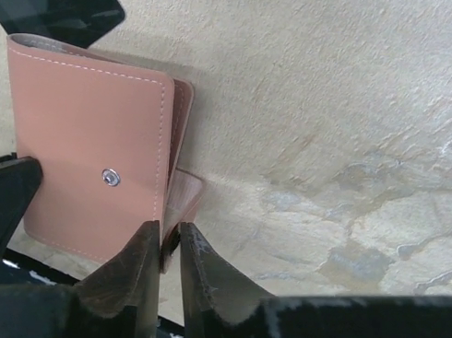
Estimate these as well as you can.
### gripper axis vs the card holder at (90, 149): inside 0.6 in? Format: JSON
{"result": false}

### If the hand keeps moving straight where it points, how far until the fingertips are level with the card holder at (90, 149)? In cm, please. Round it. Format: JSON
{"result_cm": 4}

